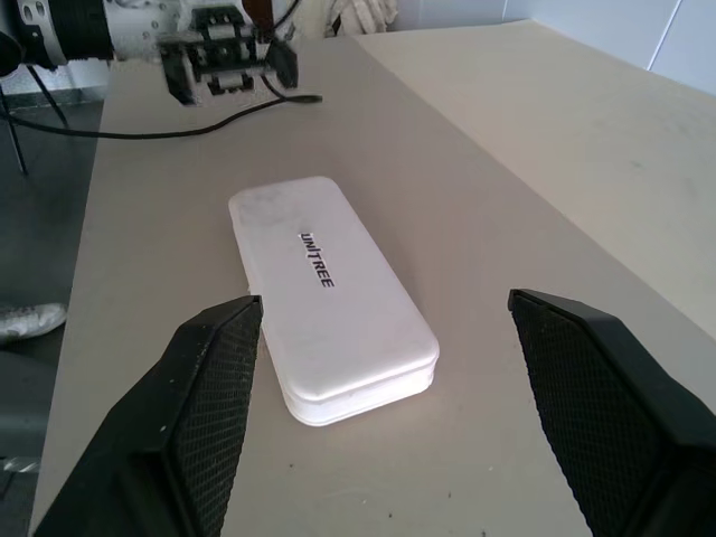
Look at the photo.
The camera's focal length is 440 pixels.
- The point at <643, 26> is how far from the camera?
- Approx. 63.3 cm.
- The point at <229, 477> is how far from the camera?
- Approx. 7.7 cm.
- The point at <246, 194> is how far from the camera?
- Approx. 34.7 cm.
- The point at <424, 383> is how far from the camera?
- Approx. 24.1 cm.
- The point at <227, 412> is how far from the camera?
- Approx. 7.6 cm.
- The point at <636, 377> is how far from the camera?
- Approx. 6.4 cm.
